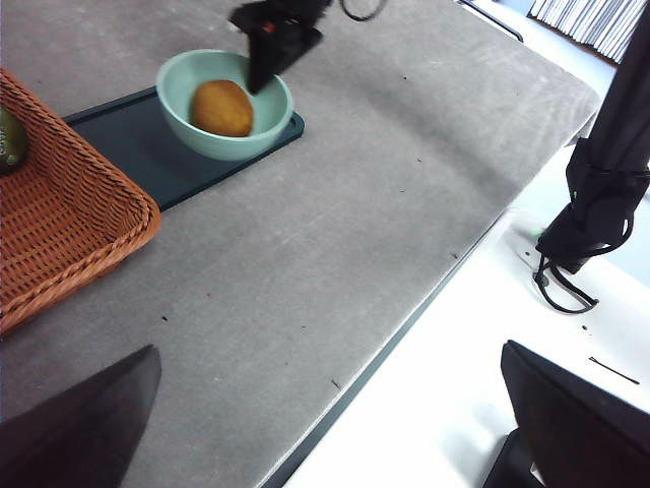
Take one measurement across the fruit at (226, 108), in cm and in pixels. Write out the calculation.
Actual size ≈ 6.3 cm
Opposite edges: (192, 108), (252, 108)
Size in pixels = 252 − 192 = 60 px
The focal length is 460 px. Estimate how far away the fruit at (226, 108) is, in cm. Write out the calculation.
Depth = focal length × actual size ÷ size in pixels = 460 × 6.3 ÷ 60 = 48.3 cm
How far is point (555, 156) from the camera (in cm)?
71.4
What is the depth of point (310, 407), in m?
0.381
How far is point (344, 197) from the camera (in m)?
0.544
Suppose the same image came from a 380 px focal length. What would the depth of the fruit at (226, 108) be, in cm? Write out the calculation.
Depth = focal length × actual size ÷ size in pixels = 380 × 6.3 ÷ 60 = 39.9 cm
